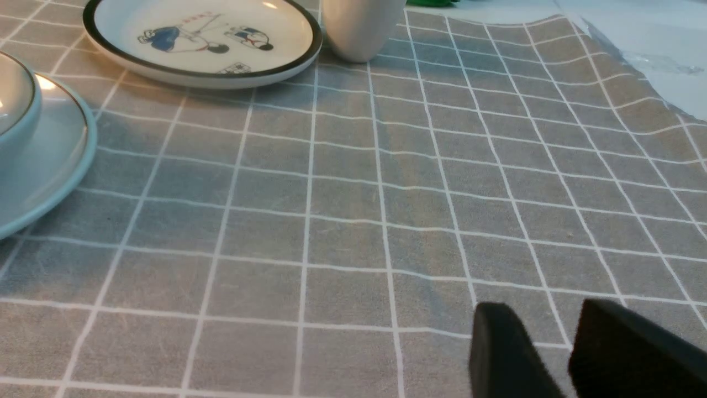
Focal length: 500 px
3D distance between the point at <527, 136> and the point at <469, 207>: 120 mm
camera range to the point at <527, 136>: 427 mm
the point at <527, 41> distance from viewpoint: 578 mm
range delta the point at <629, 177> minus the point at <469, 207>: 63 mm
